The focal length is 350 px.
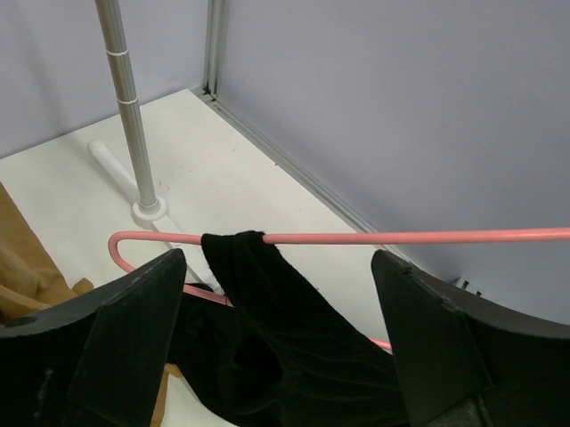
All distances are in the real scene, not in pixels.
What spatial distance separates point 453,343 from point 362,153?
63.9 cm

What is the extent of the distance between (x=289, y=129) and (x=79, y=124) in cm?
43.4

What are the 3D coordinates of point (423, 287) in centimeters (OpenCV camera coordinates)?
(4.1, 2.1, 10.3)

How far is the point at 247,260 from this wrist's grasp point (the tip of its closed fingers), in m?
0.021

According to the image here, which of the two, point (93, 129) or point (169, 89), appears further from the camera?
point (169, 89)

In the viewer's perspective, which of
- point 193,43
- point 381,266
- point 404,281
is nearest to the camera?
point 404,281

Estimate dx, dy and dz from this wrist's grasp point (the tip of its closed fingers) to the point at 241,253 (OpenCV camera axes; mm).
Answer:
(-19, -2, 12)

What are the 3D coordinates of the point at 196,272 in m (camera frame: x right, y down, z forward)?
(-0.143, 0.089, 0.552)

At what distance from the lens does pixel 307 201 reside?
71.9 cm

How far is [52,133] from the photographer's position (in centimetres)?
65.4

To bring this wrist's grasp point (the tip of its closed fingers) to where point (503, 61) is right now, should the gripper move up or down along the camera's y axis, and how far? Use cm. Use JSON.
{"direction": "up", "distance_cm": 22.7}

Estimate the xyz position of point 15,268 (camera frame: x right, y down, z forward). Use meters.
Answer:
(-0.258, 0.049, 0.328)

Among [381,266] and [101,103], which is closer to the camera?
[381,266]

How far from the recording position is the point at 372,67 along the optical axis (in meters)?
0.585

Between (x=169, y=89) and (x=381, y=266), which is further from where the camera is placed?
(x=169, y=89)

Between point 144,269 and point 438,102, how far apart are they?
54.9 cm

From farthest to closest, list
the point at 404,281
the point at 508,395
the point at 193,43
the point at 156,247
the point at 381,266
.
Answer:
the point at 193,43
the point at 156,247
the point at 381,266
the point at 404,281
the point at 508,395

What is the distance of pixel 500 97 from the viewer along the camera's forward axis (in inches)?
19.00

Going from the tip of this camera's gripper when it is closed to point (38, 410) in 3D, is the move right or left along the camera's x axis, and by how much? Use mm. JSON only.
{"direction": "left", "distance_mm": 45}

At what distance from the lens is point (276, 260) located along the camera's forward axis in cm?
16.4

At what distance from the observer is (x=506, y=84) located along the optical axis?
0.470 m

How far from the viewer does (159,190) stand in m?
0.649

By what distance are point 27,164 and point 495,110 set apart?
0.778 m

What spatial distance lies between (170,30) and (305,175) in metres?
0.409

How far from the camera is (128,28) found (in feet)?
2.054

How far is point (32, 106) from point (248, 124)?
0.434 m

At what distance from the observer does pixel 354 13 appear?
559 millimetres
